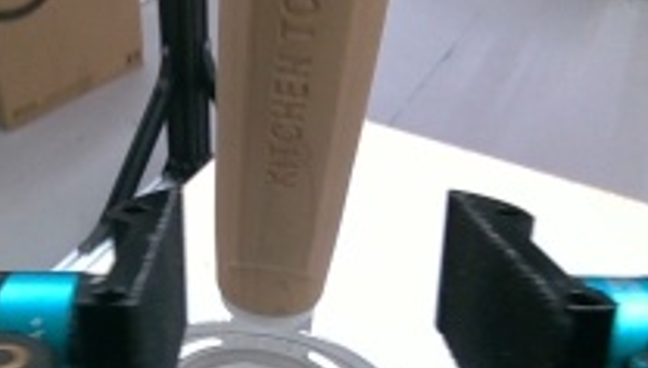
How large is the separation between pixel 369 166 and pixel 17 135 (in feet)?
4.627

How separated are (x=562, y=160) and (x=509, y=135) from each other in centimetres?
16.2

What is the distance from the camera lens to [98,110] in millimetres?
1896

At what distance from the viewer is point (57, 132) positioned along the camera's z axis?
1789mm

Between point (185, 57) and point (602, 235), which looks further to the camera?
point (185, 57)

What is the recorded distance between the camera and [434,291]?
52.9 centimetres

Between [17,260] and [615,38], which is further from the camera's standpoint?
[615,38]

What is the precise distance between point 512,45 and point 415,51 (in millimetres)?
361

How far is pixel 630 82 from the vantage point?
2.313 metres

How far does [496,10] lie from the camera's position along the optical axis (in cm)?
272.7

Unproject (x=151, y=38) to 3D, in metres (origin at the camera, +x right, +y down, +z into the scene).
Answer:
(-0.592, -0.493, 2.276)

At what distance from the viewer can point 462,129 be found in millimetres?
1987

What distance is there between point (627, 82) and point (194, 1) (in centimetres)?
155.5

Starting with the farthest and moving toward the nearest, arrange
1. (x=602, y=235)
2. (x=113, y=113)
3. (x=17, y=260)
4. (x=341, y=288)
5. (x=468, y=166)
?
(x=113, y=113) → (x=17, y=260) → (x=468, y=166) → (x=602, y=235) → (x=341, y=288)

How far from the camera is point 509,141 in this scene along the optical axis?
1946 millimetres

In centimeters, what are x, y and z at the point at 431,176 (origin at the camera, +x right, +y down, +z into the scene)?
(10.2, -0.7, 67.6)

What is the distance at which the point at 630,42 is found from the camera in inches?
101.46
